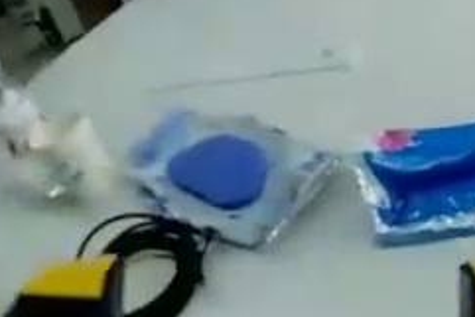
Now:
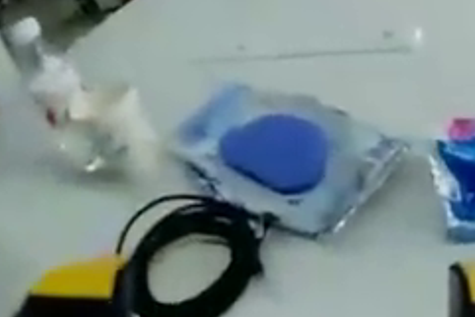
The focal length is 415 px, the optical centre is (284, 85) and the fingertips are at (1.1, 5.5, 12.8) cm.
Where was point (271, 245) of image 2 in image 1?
[213, 257]
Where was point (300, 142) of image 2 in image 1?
[243, 161]
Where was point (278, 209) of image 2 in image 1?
[219, 223]
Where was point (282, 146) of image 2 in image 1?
[226, 165]
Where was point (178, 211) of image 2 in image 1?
[130, 229]
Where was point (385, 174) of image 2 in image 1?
[317, 186]
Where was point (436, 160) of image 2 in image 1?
[363, 170]
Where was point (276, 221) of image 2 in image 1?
[217, 234]
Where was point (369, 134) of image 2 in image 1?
[304, 150]
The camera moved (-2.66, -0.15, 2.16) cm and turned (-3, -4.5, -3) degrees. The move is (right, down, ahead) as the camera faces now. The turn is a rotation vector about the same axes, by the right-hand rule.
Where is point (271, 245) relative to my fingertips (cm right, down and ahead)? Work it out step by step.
In image 1: (213, 257)
Lens distortion: too large to triangulate
Depth by eye: about 27.9 cm
Right of the camera: about -0.9 cm
Down from the camera: about 11.4 cm
Offset = (right, down, depth) - fingertips = (-0.9, 11.4, 27.9) - (1.1, 5.5, 12.8) = (-2.0, 5.9, 15.1) cm
Would closing now pinch that exact spot? no
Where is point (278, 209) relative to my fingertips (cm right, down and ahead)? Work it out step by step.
In image 1: (219, 223)
Lens distortion: too large to triangulate
Depth by eye: about 29.5 cm
Right of the camera: about -0.4 cm
Down from the camera: about 9.1 cm
Offset = (right, down, depth) - fingertips = (-0.4, 9.1, 29.5) - (1.1, 5.5, 12.8) = (-1.5, 3.6, 16.7) cm
Would closing now pinch that exact spot? no
